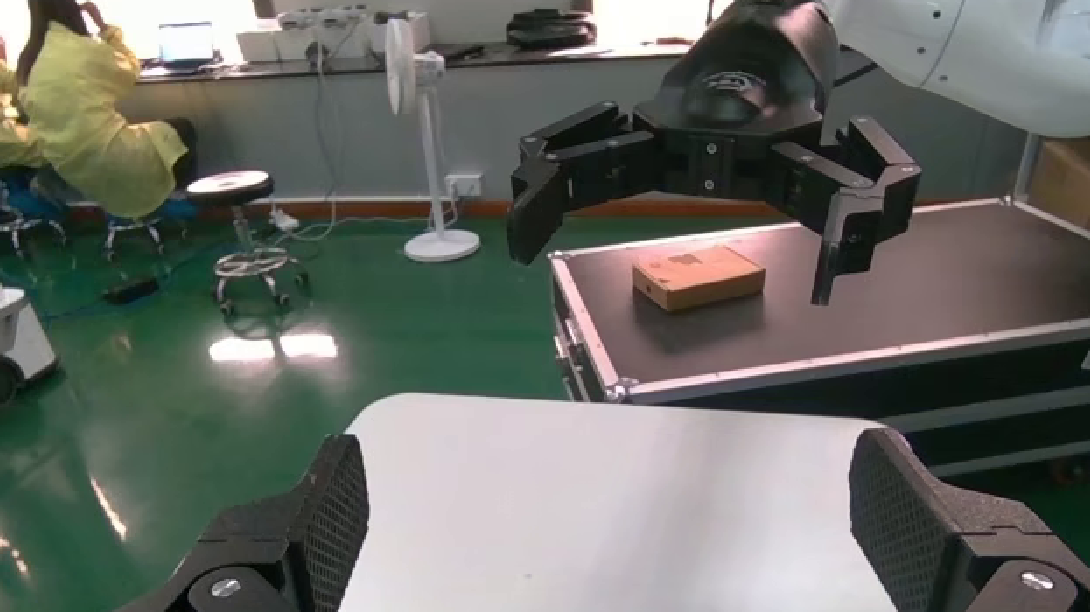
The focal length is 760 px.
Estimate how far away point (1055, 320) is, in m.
1.520
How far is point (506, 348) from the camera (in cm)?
265.9
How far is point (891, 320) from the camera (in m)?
1.534
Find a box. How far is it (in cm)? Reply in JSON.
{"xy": [688, 280], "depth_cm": 161.5}
